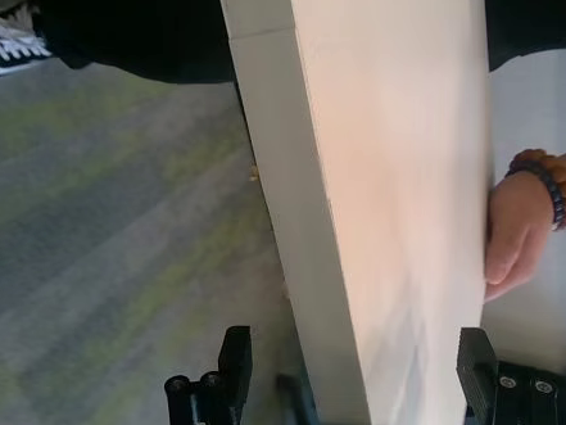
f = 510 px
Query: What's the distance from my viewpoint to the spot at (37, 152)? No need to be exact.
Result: 94cm
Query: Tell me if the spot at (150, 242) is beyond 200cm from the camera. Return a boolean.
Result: false
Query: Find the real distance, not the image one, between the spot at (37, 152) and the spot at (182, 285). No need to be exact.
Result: 49cm
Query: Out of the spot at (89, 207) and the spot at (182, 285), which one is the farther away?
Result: the spot at (182, 285)
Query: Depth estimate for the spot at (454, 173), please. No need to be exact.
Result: 26cm
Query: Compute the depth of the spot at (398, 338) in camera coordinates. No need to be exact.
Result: 16cm
